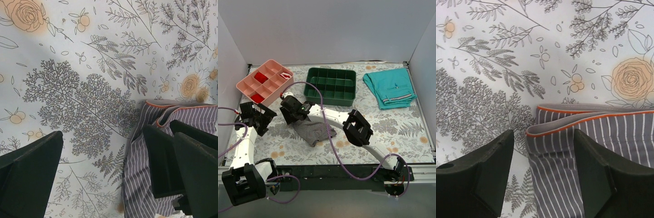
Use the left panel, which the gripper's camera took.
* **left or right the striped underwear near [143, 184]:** Right
